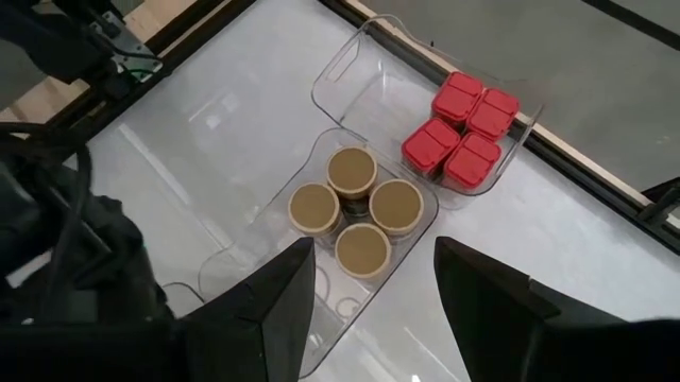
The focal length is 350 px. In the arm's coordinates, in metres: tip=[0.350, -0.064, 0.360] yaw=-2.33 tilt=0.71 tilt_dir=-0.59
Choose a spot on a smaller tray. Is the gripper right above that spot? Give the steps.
Smaller tray: at (345, 293)
Spot straight below the gripper: (393, 297)
Gap right in the image: about -0.064 m
Gap up in the image: about 0.004 m
Image right, in the arm's axes = (cos(yaw), sin(yaw)) = (cos(-2.33), sin(-2.33)) = (-0.688, -0.725)
Image up, in the arm's axes = (-sin(yaw), cos(yaw)) = (0.725, -0.688)
Move = gap right * image right + gap up * image up = -0.064 * (-0.688, -0.725) + 0.004 * (0.725, -0.688) = (0.047, 0.044) m
Target = tip + move = (0.350, -0.064) + (0.047, 0.044) = (0.397, -0.020) m
Length of the move = sqrt(0.047^2 + 0.044^2) = 0.064 m
Lined up (within 0.02 m)? 0.064 >= 0.02, so no
